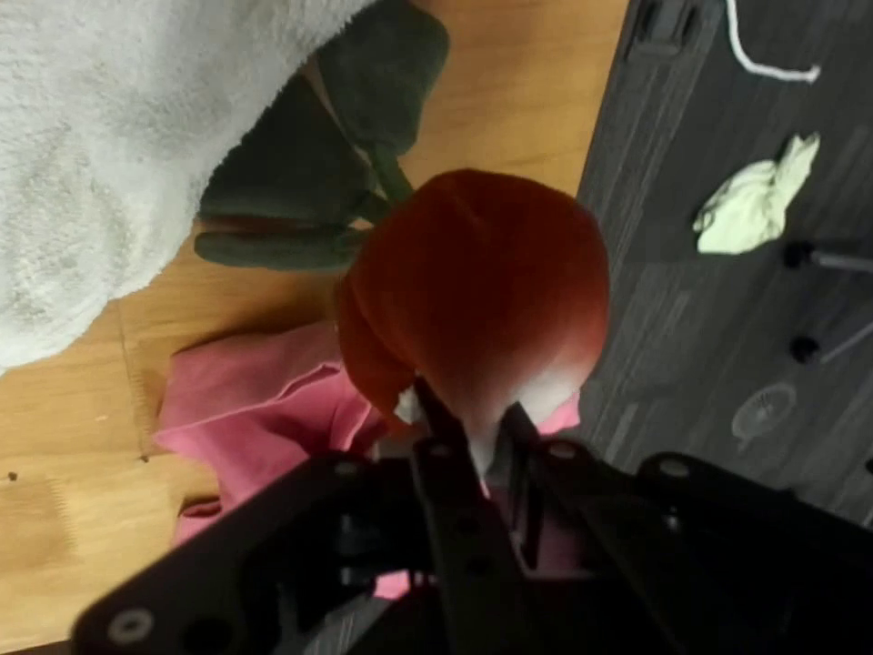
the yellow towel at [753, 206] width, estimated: 26 centimetres.
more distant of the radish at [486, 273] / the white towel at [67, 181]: The white towel.
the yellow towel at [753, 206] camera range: 134 centimetres.
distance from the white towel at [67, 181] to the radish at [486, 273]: 17 centimetres.
